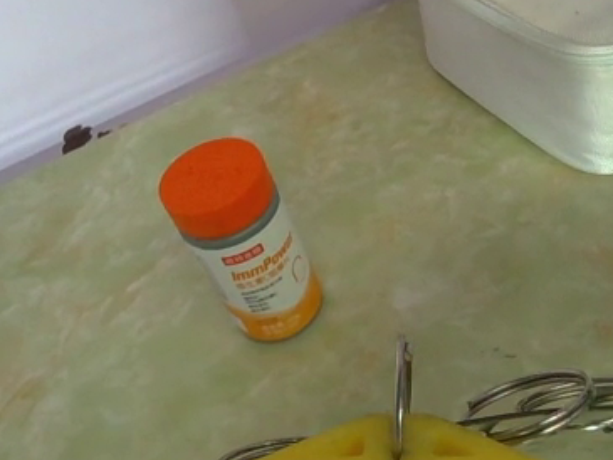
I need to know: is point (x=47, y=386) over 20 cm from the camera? yes
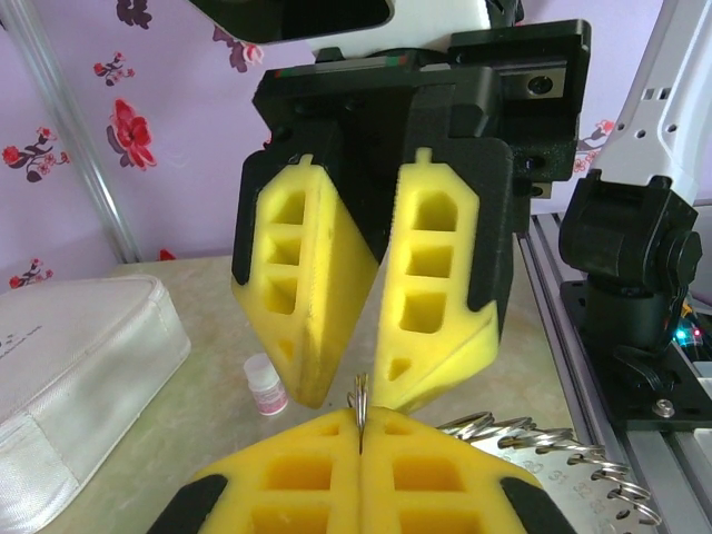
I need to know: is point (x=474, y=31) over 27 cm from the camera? no
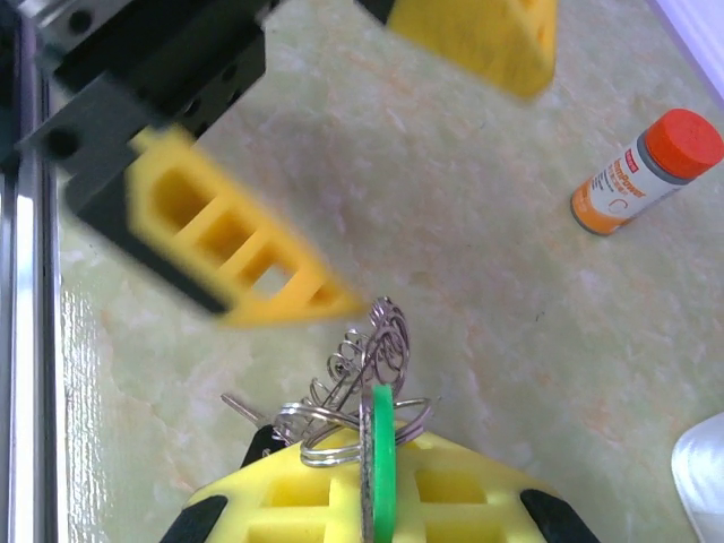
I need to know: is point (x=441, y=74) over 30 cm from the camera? yes
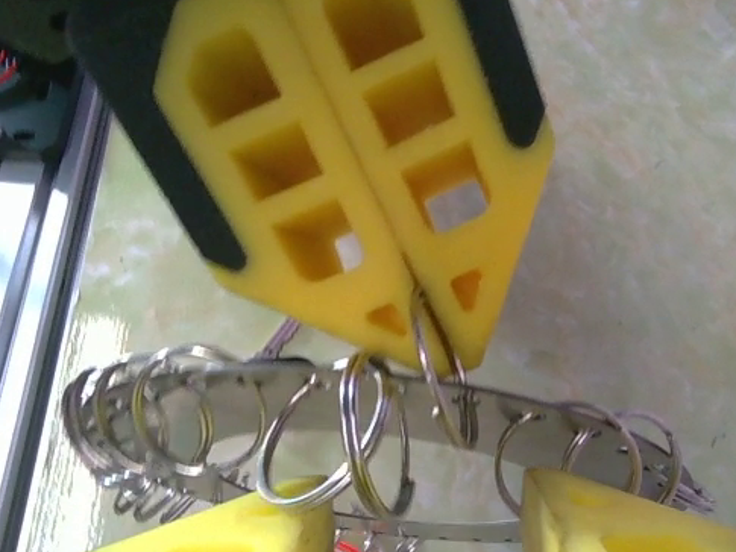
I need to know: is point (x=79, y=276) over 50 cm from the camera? no
